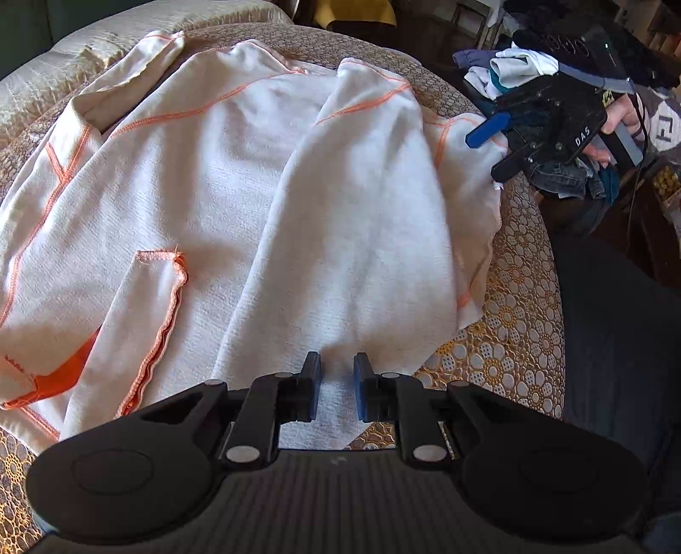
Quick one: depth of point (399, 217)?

roughly 8.5 inches

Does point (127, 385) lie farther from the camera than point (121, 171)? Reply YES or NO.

NO

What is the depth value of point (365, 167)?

roughly 9.4 inches

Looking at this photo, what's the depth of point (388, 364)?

roughly 6.6 inches

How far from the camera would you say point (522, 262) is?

roughly 10.1 inches

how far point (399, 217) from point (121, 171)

roughly 8.4 inches

